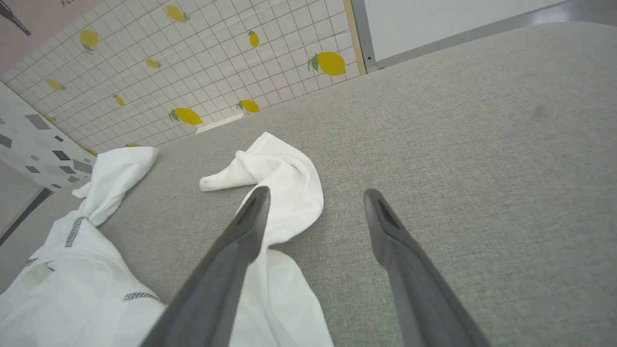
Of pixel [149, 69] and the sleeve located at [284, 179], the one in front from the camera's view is the sleeve located at [284, 179].
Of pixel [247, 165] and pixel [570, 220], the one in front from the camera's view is pixel [570, 220].
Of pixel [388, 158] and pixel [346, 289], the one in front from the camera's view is pixel [346, 289].
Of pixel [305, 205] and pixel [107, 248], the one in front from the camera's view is pixel [305, 205].
